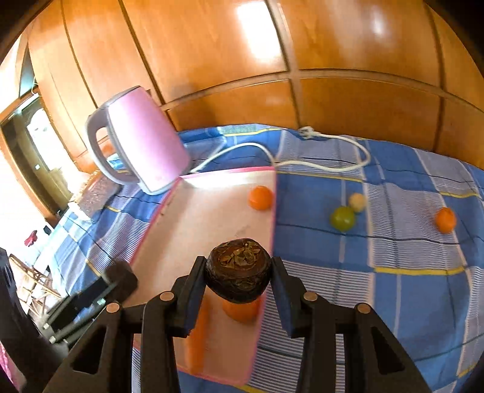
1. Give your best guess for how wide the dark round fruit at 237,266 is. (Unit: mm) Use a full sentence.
Side to side, the width of the dark round fruit at 237,266 is about 39 millimeters.
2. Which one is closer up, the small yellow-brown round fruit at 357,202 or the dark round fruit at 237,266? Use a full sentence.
Depth-wise, of the small yellow-brown round fruit at 357,202 and the dark round fruit at 237,266, the nearer is the dark round fruit.
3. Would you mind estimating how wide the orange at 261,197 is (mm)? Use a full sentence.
The width across the orange at 261,197 works out to 34 millimeters.
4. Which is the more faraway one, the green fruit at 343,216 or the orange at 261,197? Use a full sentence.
Between the green fruit at 343,216 and the orange at 261,197, the one lying at greater depth is the orange.
